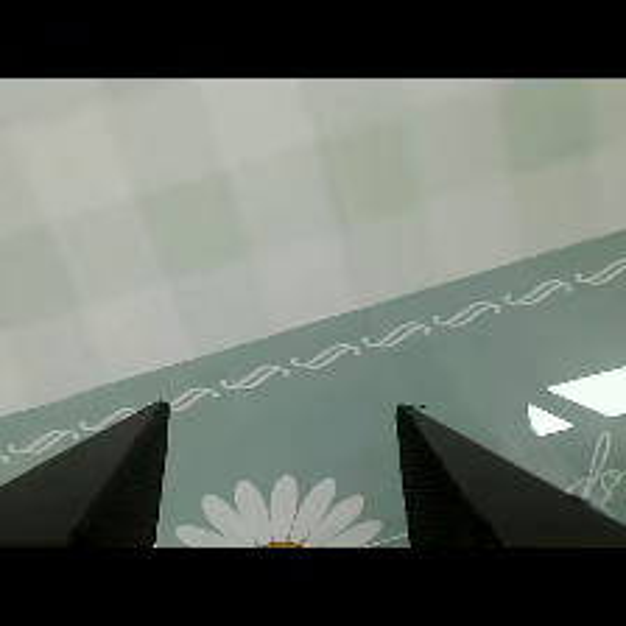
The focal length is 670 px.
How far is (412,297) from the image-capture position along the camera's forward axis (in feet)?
1.031

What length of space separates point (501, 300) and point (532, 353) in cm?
3.4

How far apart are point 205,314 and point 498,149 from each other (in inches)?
5.88

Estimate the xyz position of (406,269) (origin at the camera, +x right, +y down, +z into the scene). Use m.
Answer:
(0.053, -0.025, 0.309)

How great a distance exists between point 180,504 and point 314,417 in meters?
0.082

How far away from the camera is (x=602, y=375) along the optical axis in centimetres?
33.9

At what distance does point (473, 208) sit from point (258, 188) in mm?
97

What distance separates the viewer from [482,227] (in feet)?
1.004

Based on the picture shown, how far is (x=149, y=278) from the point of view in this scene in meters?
0.298

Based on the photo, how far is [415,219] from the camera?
30.1 centimetres

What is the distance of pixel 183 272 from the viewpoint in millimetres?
299

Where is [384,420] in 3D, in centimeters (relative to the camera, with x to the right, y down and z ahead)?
(4.6, 4.8, 33.5)

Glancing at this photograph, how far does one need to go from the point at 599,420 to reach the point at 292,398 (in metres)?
0.162

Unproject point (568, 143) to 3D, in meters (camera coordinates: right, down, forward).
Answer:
(0.122, -0.080, 0.296)

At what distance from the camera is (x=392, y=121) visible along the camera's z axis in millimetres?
286

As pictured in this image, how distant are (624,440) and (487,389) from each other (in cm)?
8.5

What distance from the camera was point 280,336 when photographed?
0.314 m

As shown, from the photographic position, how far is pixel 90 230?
288mm
